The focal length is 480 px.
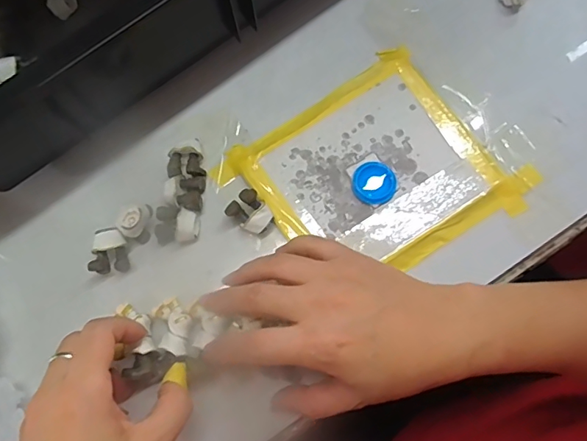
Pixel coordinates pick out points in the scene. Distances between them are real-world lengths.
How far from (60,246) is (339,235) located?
0.648 feet

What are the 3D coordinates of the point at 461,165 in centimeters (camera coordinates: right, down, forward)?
(11.6, -3.9, 33.4)

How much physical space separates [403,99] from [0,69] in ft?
0.94

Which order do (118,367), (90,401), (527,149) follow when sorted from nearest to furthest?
(90,401) → (118,367) → (527,149)

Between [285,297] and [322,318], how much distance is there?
24 millimetres

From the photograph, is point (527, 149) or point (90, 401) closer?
point (90, 401)

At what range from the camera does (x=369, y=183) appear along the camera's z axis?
33.1cm

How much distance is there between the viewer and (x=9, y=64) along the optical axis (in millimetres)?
328

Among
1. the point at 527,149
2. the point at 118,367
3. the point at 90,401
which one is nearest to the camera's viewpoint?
the point at 90,401

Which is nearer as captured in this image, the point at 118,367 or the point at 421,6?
the point at 118,367

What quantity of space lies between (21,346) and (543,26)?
1.420ft

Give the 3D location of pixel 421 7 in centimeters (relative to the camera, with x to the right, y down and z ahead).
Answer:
(10.0, -16.6, 36.9)

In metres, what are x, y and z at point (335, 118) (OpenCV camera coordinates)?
(0.031, -0.075, 0.346)

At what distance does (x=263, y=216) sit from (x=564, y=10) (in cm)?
27.8

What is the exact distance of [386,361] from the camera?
26.0 centimetres

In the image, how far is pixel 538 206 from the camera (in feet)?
1.08

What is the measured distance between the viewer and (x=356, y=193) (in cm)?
33.2

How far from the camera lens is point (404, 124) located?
1.128ft

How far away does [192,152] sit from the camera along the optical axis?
13.17 inches

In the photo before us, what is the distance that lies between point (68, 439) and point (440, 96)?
311 millimetres

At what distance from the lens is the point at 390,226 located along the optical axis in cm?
32.8

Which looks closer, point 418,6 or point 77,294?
point 77,294

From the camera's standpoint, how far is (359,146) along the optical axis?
34.2 cm
